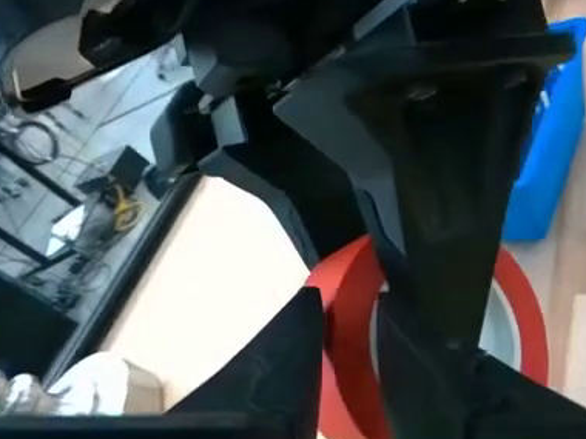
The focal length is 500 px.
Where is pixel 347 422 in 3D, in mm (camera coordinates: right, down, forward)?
(12, 43, 104)

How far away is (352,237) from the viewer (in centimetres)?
13.6

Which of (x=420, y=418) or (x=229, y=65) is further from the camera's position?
(x=229, y=65)

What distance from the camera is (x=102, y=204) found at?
2629 mm

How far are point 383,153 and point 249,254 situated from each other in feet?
1.054

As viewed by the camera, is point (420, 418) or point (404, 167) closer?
point (420, 418)

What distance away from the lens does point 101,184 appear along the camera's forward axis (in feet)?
8.909

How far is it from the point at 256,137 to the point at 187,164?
0.031 metres

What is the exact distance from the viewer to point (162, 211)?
54.2 cm

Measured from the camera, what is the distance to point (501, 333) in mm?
113

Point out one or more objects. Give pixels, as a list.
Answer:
- ring wall [347, 347]

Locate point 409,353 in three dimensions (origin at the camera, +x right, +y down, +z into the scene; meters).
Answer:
(0.018, 0.021, 0.078)

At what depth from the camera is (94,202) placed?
2.632m

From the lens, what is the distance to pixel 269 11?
118 mm

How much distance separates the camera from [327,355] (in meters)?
0.106

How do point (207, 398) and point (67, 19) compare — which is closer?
point (207, 398)

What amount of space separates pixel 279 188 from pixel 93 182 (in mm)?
2810

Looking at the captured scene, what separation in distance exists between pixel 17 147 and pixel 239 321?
289.1 centimetres
